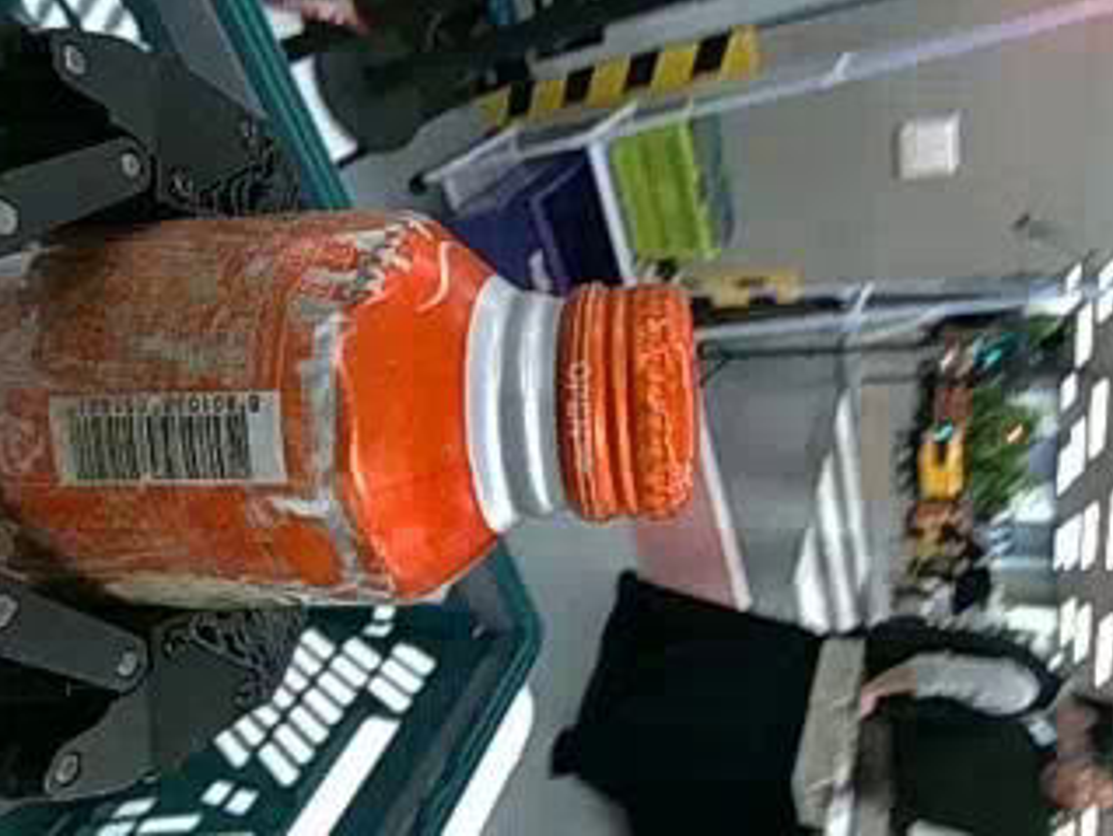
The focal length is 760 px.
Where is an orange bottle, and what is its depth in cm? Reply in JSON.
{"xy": [278, 407], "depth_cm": 11.8}
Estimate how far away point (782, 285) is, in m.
2.149
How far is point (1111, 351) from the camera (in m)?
6.191
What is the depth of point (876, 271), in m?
2.036
